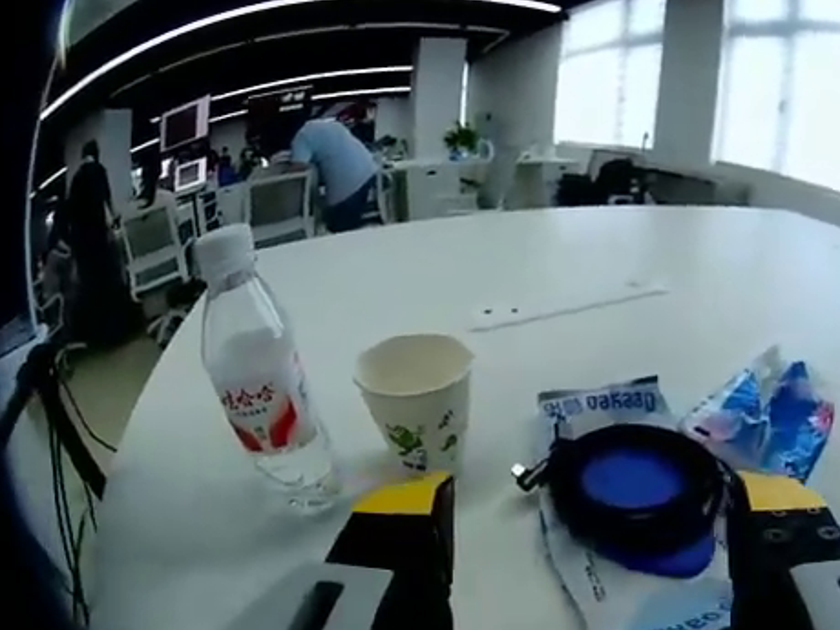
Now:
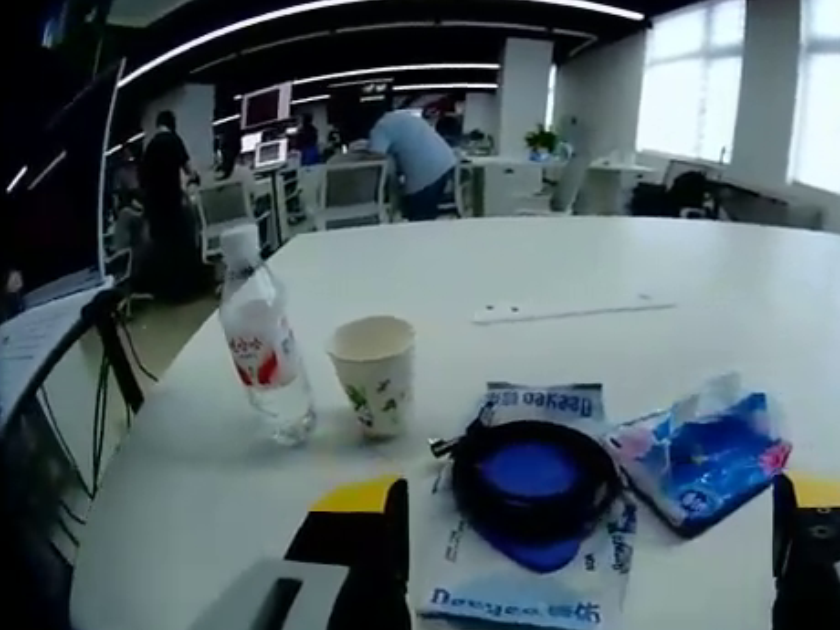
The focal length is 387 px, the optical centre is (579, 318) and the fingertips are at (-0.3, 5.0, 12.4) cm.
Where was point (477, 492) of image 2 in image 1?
[591, 515]
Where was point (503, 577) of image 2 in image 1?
[661, 596]
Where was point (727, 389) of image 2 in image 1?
[771, 363]
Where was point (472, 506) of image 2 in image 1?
[591, 533]
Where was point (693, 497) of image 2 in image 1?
[788, 467]
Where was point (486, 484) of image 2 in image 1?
[598, 505]
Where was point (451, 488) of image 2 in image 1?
[560, 520]
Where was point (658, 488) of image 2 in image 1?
[757, 465]
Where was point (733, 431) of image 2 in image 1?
[787, 401]
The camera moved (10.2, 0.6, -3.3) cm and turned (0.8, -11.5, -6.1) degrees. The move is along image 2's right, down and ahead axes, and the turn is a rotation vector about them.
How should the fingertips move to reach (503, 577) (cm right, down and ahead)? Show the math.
Match in image 1: (661, 596)
Lens distortion: too large to triangulate
Estimated depth ~ 18.2 cm
Right of the camera ~ -4.4 cm
Down from the camera ~ 14.8 cm
From the fingertips = (right, down, depth) - fingertips = (-4.4, 14.8, 18.2) - (-0.3, 5.0, 12.4) = (-4.1, 9.8, 5.8) cm
Between the fingers? no
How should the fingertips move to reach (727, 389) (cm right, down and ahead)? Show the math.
Match in image 1: (771, 363)
Lens distortion: too large to triangulate
Estimated depth ~ 30.3 cm
Right of the camera ~ 12.4 cm
Down from the camera ~ 5.9 cm
From the fingertips = (right, down, depth) - fingertips = (12.4, 5.9, 30.3) - (-0.3, 5.0, 12.4) = (12.7, 0.9, 17.9) cm
Between the fingers? no
